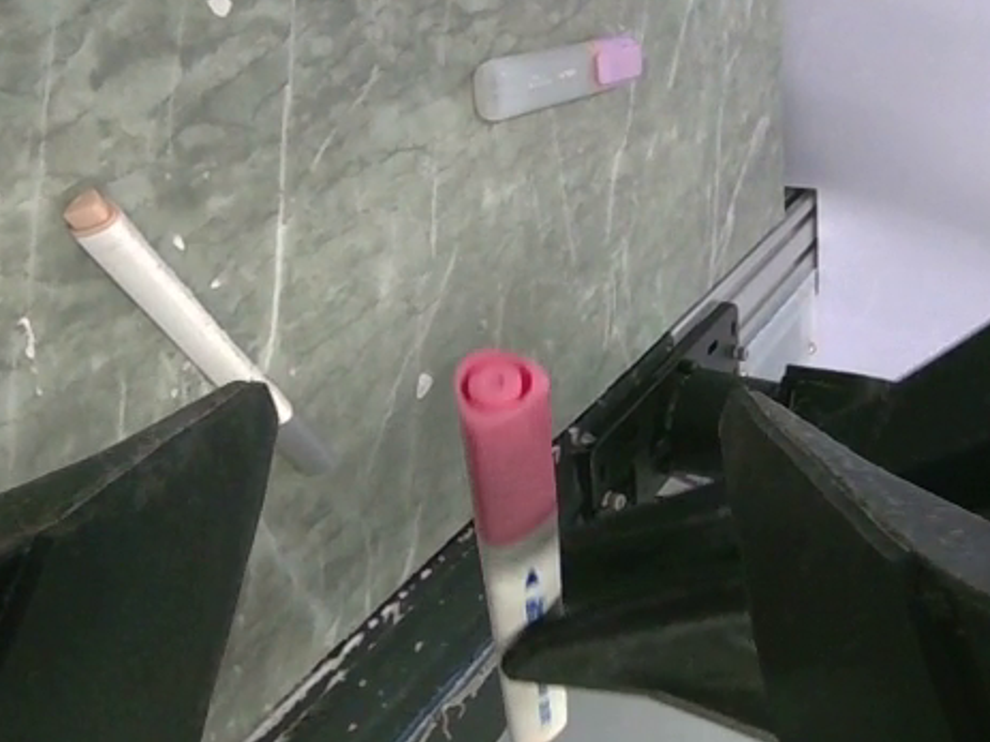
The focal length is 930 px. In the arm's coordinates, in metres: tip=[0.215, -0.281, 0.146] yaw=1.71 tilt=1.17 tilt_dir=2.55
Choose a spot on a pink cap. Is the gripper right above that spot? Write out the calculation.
Pink cap: pixel (505, 439)
Going straight down, the gripper lands at: (19, 318)
Error right in the image ≈ -0.021 m, ignoring height (the point only appears right of the landing spot because of the viewpoint)
Error up in the image ≈ 0.002 m
Image right, in the arm's axes = (cos(yaw), sin(yaw)) = (cos(1.71), sin(1.71)) = (-0.139, 0.990)
Image up, in the arm's axes = (-sin(yaw), cos(yaw)) = (-0.990, -0.139)
Move = error right × image right + error up × image up = -0.021 × (-0.139, 0.990) + 0.002 × (-0.990, -0.139) = (0.001, -0.021) m
Target = tip + move = (0.215, -0.281) + (0.001, -0.021) = (0.216, -0.302) m
Distance to move = √(0.001² + (-0.021)²) = 0.021 m
Lined up (within 0.02 m)? 0.021 ≥ 0.02, so no
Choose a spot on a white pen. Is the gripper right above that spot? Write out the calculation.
White pen: pixel (163, 300)
Going straight down, the gripper lands at: (19, 318)
Error right in the image ≈ 0.035 m
Error up in the image ≈ 0.001 m
Image right, in the arm's axes = (cos(yaw), sin(yaw)) = (cos(1.71), sin(1.71)) = (-0.139, 0.990)
Image up, in the arm's axes = (-sin(yaw), cos(yaw)) = (-0.990, -0.139)
Move = error right × image right + error up × image up = 0.035 × (-0.139, 0.990) + 0.001 × (-0.990, -0.139) = (-0.006, 0.035) m
Target = tip + move = (0.215, -0.281) + (-0.006, 0.035) = (0.209, -0.246) m
Distance to move = √((-0.006)² + 0.035²) = 0.036 m
Lined up (within 0.02 m)? 0.036 ≥ 0.02, so no
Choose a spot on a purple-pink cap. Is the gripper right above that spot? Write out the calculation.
Purple-pink cap: pixel (616, 60)
Going straight down, the gripper lands at: (19, 318)
Error right in the image ≈ 0.261 m
Error up in the image ≈ 0.087 m
Image right, in the arm's axes = (cos(yaw), sin(yaw)) = (cos(1.71), sin(1.71)) = (-0.139, 0.990)
Image up, in the arm's axes = (-sin(yaw), cos(yaw)) = (-0.990, -0.139)
Move = error right × image right + error up × image up = 0.261 × (-0.139, 0.990) + 0.087 × (-0.990, -0.139) = (-0.122, 0.246) m
Target = tip + move = (0.215, -0.281) + (-0.122, 0.246) = (0.093, -0.035) m
Distance to move = √((-0.122)² + 0.246²) = 0.275 m
Lined up (within 0.02 m)? 0.275 ≥ 0.02, so no
